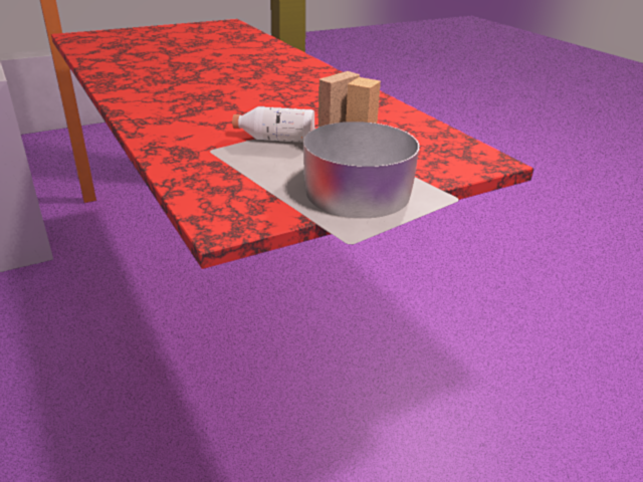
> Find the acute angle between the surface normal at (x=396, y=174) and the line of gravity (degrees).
89 deg.
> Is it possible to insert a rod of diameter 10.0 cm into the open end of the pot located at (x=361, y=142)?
Yes.
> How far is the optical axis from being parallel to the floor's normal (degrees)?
58 deg.
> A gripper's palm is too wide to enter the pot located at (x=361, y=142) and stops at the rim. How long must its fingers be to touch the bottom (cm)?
9.2 cm.
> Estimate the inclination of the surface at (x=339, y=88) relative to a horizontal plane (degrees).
90 deg.
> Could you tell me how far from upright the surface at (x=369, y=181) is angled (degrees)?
1 deg.
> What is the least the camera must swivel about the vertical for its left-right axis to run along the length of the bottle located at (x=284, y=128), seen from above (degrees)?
7 deg.
